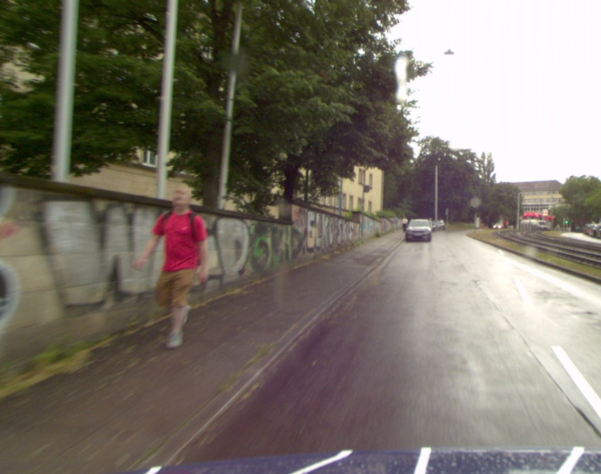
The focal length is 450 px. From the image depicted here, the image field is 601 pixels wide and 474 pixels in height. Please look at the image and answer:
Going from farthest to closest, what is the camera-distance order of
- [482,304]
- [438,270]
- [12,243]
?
[438,270]
[482,304]
[12,243]

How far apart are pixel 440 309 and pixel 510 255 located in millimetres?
13271

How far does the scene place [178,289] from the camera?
6.01 meters

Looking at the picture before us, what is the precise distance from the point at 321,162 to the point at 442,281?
8051 mm

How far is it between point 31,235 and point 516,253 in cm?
1920

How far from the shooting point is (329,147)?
15078mm

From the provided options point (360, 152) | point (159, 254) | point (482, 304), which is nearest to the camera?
point (159, 254)

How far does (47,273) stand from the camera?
5.08 meters

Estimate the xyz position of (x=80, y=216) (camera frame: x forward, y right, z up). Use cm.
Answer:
(541, -209, 21)

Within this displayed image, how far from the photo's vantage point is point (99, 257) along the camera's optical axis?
225 inches

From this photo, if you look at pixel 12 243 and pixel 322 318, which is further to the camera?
pixel 322 318

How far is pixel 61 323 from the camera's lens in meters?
5.27

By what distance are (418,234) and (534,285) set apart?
66.8ft

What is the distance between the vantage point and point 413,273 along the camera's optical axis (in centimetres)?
1333

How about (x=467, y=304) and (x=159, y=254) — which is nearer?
(x=159, y=254)

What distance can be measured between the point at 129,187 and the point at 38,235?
72.4ft

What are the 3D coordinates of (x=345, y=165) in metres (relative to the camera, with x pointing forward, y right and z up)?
(16.13, 1.76, 2.55)

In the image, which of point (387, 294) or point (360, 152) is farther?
point (360, 152)

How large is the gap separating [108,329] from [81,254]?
944mm

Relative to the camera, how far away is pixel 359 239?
2375 centimetres

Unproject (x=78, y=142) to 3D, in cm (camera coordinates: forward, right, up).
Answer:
(1179, -462, 213)

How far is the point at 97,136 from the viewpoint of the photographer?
10.4 m

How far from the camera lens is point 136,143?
10675 mm
